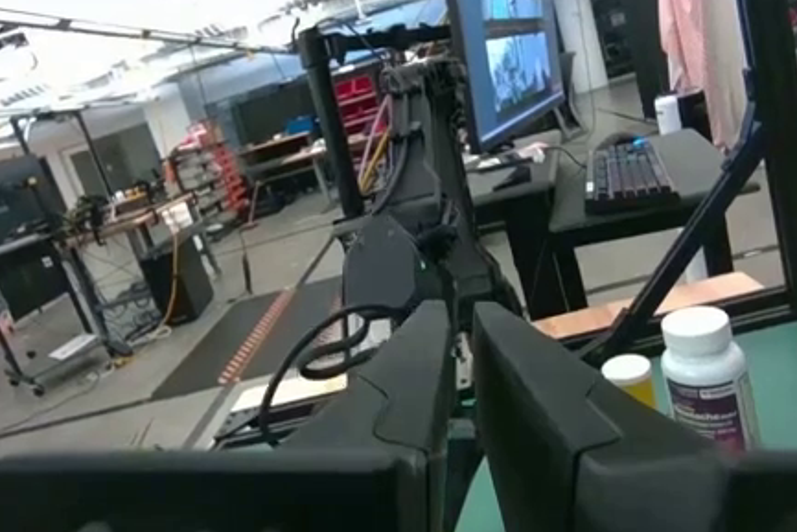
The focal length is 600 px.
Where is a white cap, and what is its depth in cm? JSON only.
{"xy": [698, 334], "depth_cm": 46.5}
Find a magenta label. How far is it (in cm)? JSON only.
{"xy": [709, 407], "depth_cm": 46.9}
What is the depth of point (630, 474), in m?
0.047
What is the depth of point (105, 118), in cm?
479.2
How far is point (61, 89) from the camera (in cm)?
464.9
